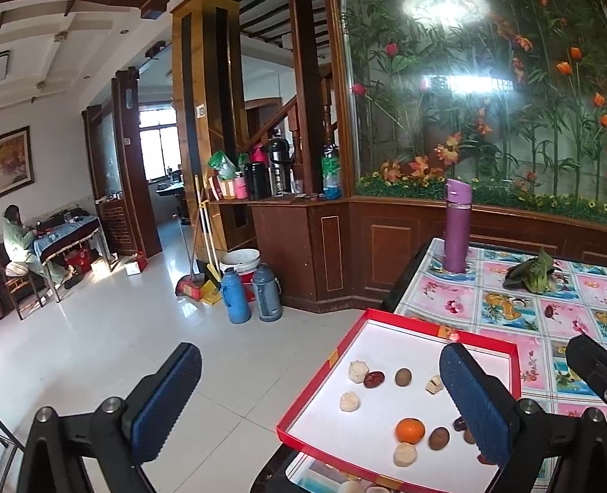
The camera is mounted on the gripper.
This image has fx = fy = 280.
Looking at this photo, is the spot at <116, 89> or the spot at <234, 303> farther from where the picture was taken? -> I'd go with the spot at <116, 89>.
depth of the spot at <411, 334>
A rough figure will do. -> Roughly 0.4 m from the viewpoint.
Does the camera see the spot at <105, 166> from a shorter distance than the spot at <312, 311>? Return a boolean. -> False
